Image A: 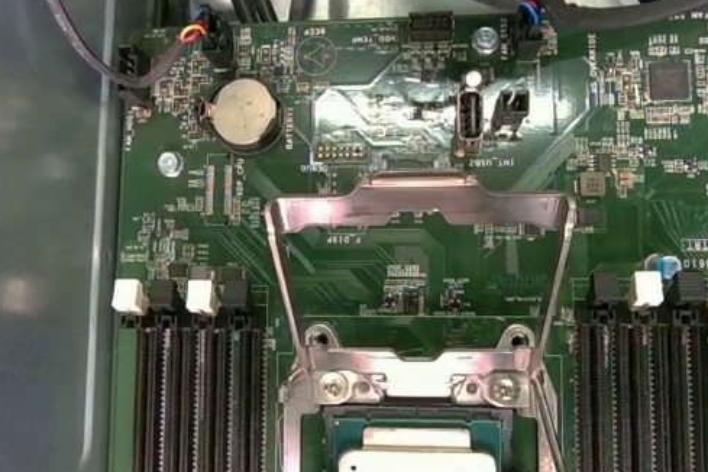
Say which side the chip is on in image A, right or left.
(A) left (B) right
B
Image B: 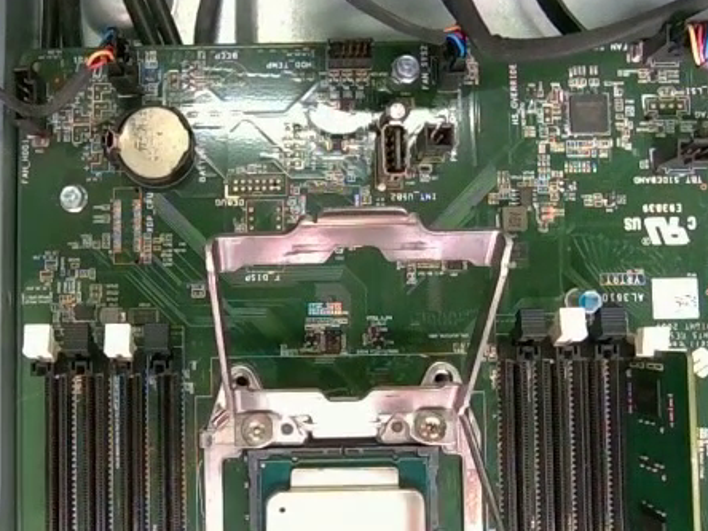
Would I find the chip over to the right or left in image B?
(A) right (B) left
A
